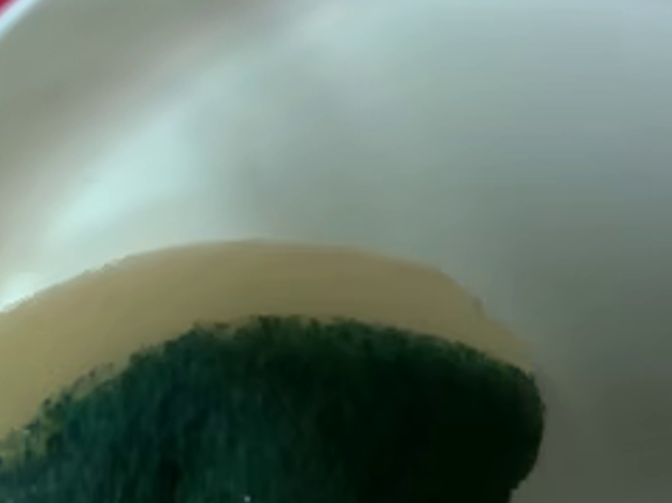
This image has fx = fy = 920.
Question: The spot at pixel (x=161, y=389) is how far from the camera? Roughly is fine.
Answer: About 7 centimetres.

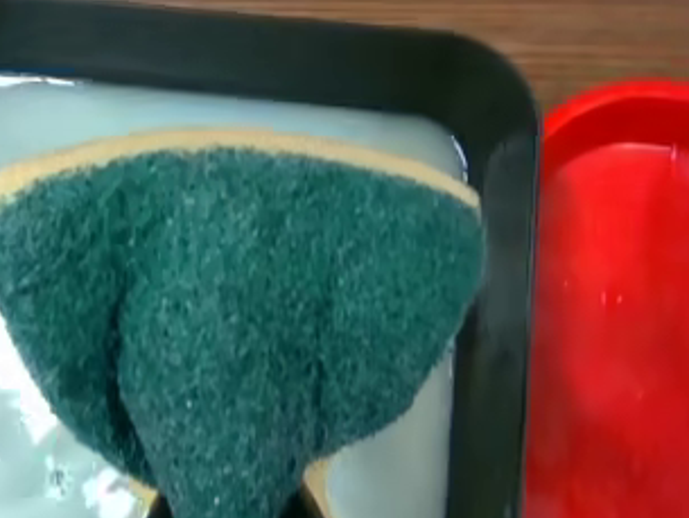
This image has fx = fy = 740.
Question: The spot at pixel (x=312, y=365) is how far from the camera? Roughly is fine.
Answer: About 8 centimetres.

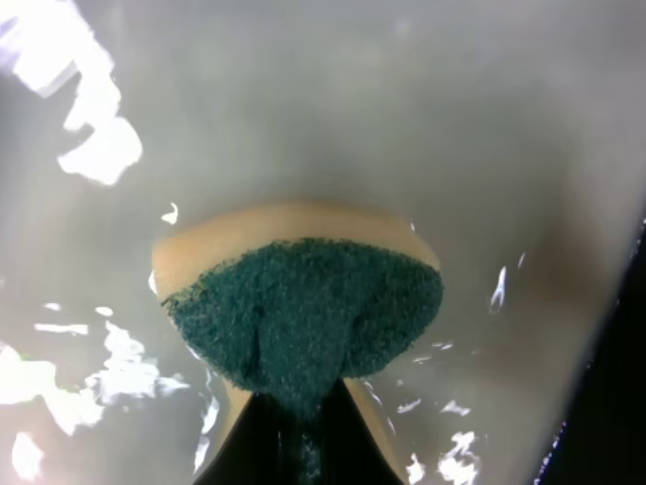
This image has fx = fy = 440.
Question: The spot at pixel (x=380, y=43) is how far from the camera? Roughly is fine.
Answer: About 10 centimetres.

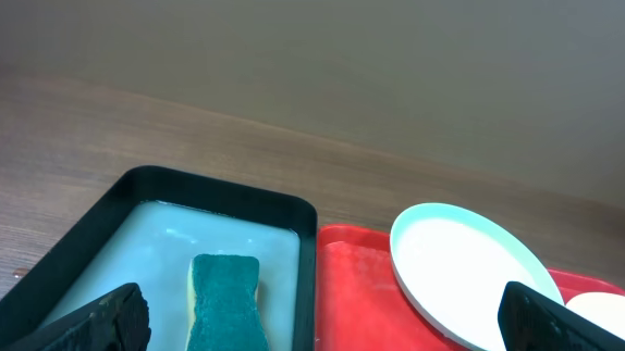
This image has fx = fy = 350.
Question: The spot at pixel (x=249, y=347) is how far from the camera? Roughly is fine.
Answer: About 23 centimetres.

